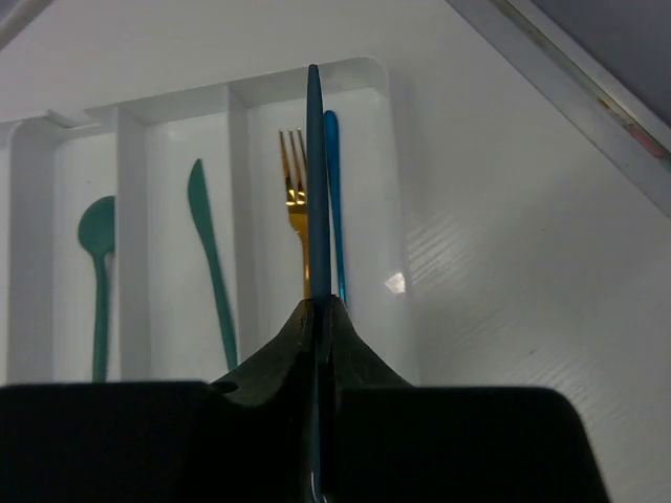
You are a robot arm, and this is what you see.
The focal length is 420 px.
farther from viewpoint the point at (145, 224) vs the point at (564, 230): the point at (145, 224)
the point at (56, 221) depth (from camera): 31 cm
viewer distance to the point at (69, 298): 30 cm
the point at (581, 123) depth estimate: 26 cm
nearer of the point at (87, 160) and the point at (619, 233): the point at (619, 233)
